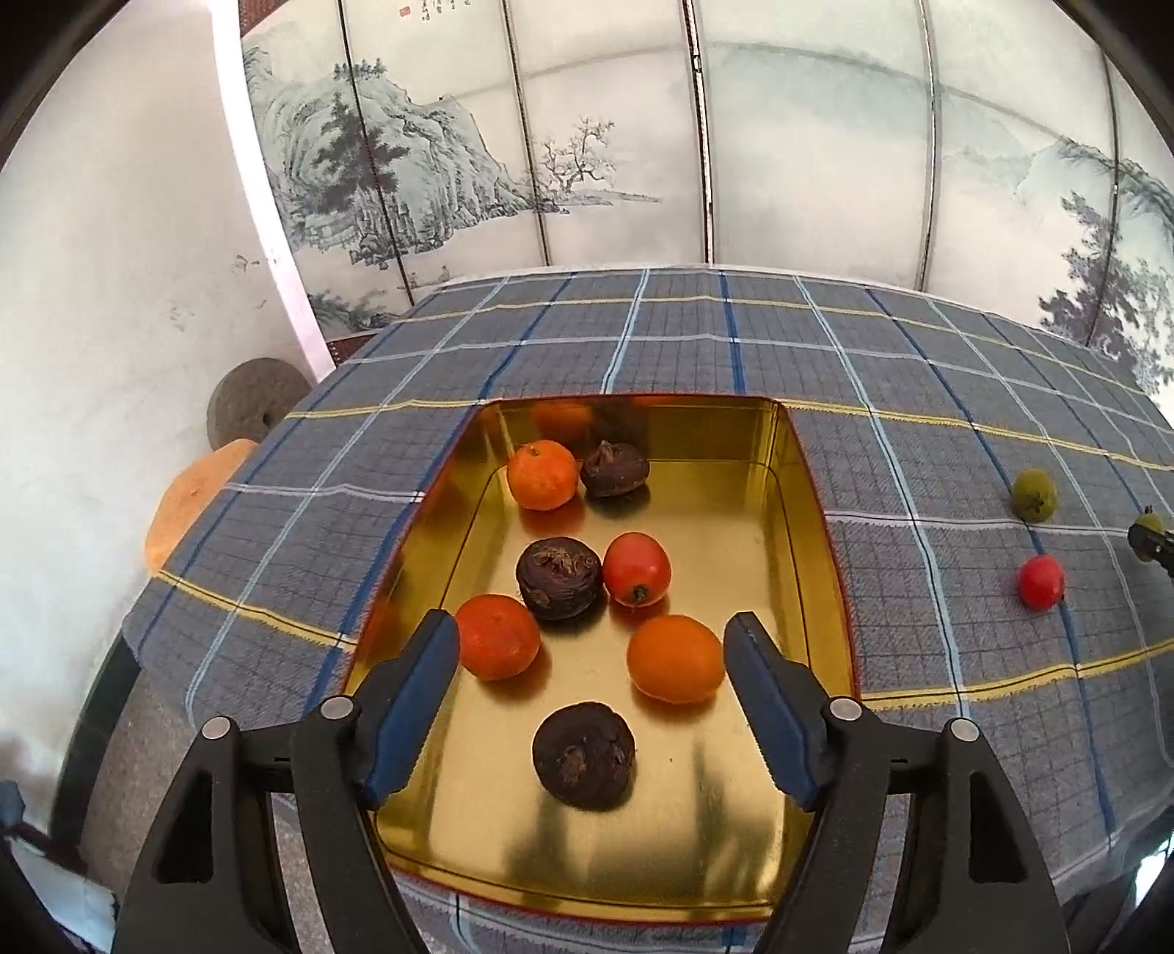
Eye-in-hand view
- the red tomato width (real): 3 cm
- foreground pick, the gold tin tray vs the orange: the orange
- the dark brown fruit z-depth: 14 cm
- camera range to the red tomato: 19 cm
